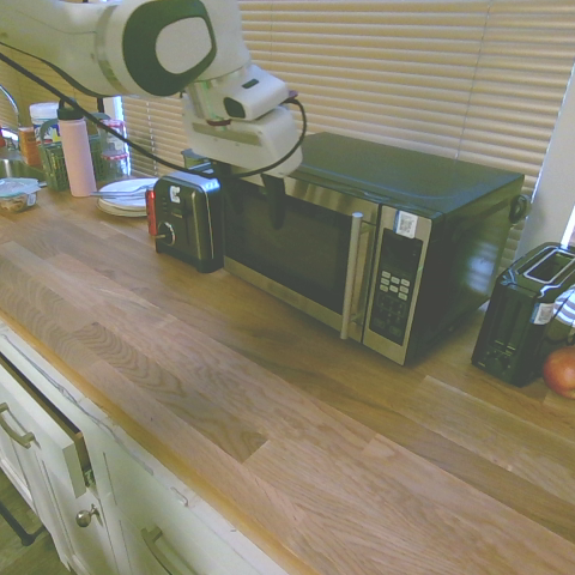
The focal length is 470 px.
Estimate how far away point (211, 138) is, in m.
0.644
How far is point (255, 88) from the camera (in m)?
0.534
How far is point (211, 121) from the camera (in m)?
0.595
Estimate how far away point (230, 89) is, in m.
0.537
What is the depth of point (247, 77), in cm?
54.7
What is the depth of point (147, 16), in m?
0.439
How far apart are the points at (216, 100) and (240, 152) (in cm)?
8.3
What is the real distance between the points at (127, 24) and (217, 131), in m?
0.203
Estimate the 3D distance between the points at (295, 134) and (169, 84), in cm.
15.9
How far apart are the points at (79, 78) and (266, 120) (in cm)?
21.4
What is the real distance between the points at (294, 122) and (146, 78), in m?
0.177
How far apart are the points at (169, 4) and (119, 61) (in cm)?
7.2
